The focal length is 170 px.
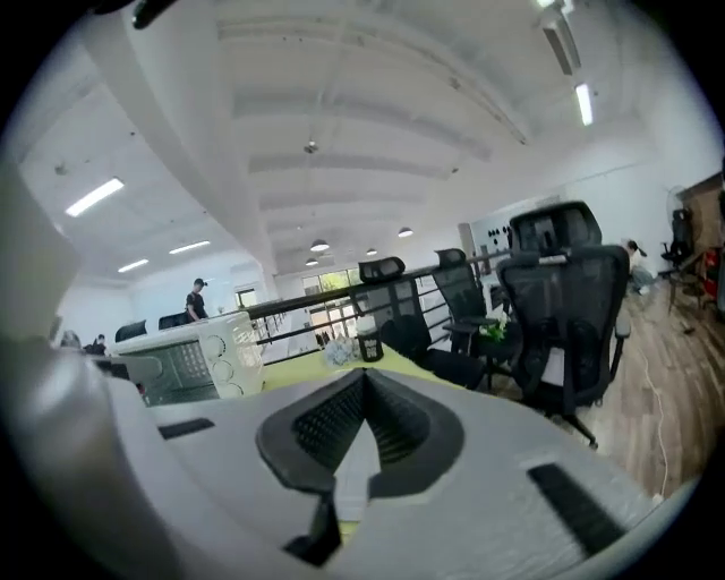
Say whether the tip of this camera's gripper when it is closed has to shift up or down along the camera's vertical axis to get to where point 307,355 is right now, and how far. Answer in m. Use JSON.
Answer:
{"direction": "down", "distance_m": 0.272}

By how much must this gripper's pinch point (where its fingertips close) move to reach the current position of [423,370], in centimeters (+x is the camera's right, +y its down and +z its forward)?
(18.4, 20.3, 36.1)

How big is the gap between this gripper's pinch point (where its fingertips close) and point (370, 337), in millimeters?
493

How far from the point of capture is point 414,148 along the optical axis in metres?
3.024

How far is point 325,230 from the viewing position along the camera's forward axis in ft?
18.132

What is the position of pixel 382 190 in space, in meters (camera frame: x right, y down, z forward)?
(0.518, -2.709, 4.487)

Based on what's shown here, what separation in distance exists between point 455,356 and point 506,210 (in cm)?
576.3

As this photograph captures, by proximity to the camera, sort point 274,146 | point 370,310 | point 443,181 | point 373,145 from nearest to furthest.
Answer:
1. point 370,310
2. point 274,146
3. point 373,145
4. point 443,181

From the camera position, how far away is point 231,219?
74.53 inches

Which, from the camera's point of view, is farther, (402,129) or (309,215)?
(309,215)

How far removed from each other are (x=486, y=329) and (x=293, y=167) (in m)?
3.963

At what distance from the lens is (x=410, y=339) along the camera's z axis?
1.105 meters

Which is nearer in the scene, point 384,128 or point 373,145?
point 384,128

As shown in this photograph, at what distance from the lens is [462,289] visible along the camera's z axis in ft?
4.244

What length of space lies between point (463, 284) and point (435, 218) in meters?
5.239

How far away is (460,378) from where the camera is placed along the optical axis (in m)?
0.800

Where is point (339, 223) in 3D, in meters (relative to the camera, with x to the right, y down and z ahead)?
(-0.820, -2.058, 5.426)

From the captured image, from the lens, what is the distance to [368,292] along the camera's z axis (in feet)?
3.626

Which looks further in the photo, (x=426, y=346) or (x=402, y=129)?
(x=402, y=129)

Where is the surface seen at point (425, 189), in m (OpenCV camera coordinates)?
(1.909, -3.003, 4.758)

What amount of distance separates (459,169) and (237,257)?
6943 mm

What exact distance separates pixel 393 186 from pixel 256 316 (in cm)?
474.4

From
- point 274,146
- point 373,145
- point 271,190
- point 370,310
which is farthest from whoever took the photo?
point 271,190

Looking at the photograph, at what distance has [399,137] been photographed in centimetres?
266.8

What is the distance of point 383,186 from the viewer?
429.7cm

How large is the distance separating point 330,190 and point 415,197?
284.3cm

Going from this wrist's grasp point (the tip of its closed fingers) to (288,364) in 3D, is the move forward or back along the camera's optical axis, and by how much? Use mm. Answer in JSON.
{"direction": "forward", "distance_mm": 568}
